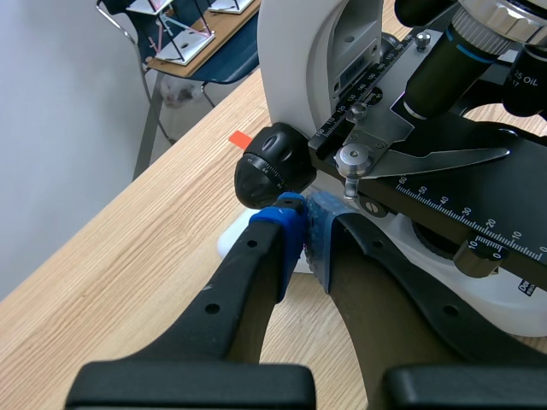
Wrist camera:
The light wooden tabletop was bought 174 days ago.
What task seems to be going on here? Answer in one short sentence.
The robot seems to be adjusting a knob on a microscope.
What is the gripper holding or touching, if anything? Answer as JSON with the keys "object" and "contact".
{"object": "black knob", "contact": true}
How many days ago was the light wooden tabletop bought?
The light wooden tabletop was bought 174 days ago.
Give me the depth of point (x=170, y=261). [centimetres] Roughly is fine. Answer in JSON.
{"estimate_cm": 38}
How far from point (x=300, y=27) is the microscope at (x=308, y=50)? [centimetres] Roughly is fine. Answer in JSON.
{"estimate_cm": 1}
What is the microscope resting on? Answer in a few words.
A light wooden table.
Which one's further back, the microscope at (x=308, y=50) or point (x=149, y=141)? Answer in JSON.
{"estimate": "point (x=149, y=141)"}
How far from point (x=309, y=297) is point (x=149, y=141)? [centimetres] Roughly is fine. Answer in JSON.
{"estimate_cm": 141}
